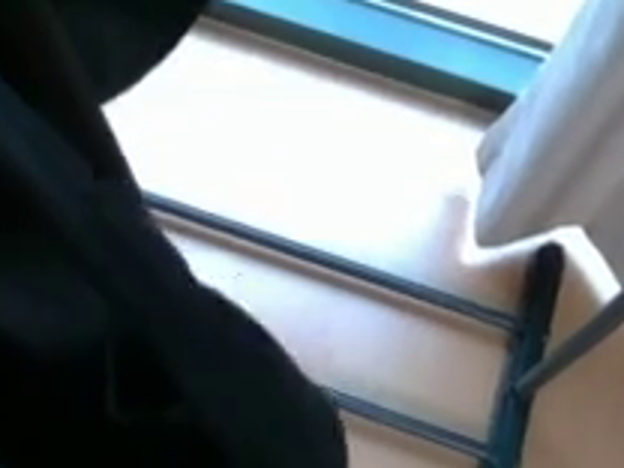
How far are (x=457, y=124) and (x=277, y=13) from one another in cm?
28.8

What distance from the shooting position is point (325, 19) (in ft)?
4.291

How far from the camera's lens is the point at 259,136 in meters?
1.311

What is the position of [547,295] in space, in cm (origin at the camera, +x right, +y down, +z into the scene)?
(29.7, 7.5, 126.1)

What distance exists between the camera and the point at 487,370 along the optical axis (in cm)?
122.7

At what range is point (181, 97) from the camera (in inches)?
52.13

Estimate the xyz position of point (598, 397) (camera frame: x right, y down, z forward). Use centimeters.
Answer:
(34.9, 19.6, 123.1)

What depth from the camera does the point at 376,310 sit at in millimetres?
1237

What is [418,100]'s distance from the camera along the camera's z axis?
1.347 m

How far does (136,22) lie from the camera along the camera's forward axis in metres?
0.542

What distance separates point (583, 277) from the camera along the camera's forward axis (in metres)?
1.295

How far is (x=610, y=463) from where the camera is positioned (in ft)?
3.935

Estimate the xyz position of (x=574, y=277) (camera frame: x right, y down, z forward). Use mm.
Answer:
(340, 54, 1293)
